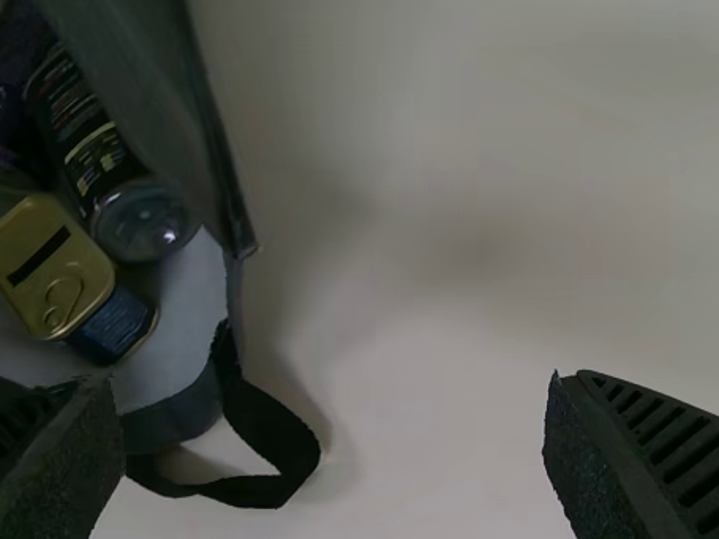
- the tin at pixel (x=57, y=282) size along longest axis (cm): 11
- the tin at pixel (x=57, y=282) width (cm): 5
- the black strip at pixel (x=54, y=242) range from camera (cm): 34
